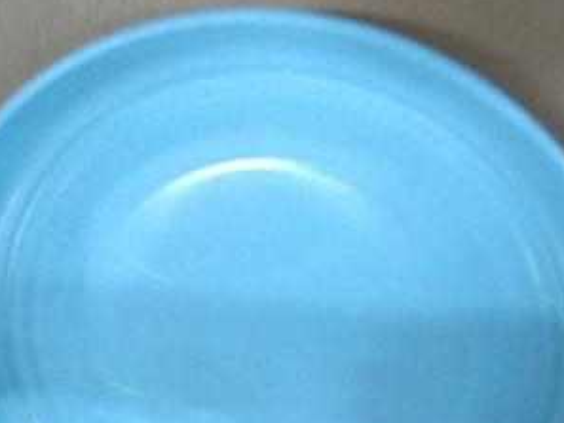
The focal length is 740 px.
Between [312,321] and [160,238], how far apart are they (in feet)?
0.164

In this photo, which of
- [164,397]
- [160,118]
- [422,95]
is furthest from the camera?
[164,397]

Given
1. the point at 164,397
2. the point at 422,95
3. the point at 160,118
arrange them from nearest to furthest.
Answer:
1. the point at 422,95
2. the point at 160,118
3. the point at 164,397

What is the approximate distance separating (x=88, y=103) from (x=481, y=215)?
0.348ft

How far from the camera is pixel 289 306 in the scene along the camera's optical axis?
0.697 feet

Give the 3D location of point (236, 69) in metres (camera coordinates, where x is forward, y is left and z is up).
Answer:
(0.188, 0.011, 0.035)

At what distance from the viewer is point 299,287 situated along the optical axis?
0.210m

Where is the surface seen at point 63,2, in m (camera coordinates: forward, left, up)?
(0.205, 0.059, 0.056)

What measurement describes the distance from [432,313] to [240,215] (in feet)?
0.199

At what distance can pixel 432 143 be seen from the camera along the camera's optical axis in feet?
0.610

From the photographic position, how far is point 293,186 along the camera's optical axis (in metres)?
0.203

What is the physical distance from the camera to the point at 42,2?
0.675 feet

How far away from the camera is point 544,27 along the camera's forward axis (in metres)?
0.185

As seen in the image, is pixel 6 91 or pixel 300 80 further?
pixel 6 91

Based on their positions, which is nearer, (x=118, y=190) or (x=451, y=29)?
(x=451, y=29)

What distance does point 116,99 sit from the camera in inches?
7.70

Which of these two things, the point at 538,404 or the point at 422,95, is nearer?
the point at 422,95

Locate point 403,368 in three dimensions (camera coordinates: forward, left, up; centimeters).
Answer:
(21.0, -3.5, -4.6)

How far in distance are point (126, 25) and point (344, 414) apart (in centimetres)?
12.7

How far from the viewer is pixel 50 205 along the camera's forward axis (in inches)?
8.28

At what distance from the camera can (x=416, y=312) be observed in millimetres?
205

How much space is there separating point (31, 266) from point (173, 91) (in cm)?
6.9

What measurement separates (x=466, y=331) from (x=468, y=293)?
12 millimetres
